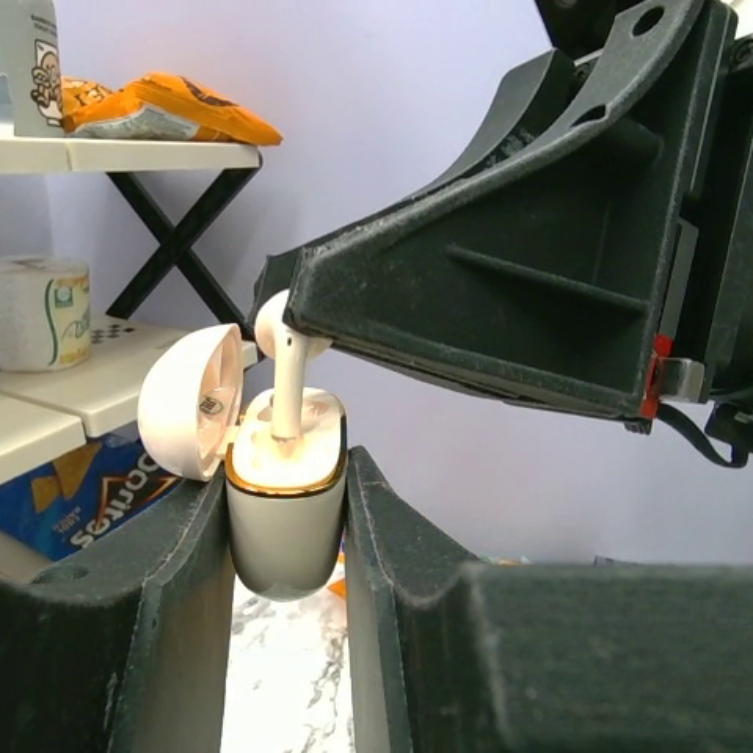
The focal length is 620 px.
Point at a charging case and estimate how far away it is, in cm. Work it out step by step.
Pixel: (284, 487)
Opposite edges: (179, 340), (336, 554)
Span in the image = sqrt((336 - 179)**2 + (554 - 340)**2) = 265 px
Real span ~ 5.1 cm
Depth = focal length * real span / span in the image = 620 * 5.1 / 265 = 11.9 cm
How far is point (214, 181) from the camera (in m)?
0.639
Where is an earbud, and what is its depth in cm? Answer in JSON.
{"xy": [291, 349], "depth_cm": 11.8}
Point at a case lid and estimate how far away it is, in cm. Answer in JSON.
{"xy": [190, 396], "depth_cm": 10.8}
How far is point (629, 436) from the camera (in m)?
0.646
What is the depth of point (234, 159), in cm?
56.9
